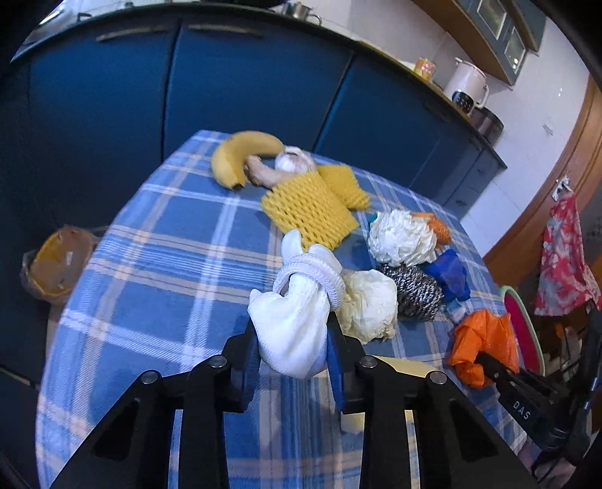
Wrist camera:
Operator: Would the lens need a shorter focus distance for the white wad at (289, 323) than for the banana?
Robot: yes
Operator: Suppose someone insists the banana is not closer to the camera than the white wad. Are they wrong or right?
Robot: right
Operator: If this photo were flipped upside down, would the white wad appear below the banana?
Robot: no
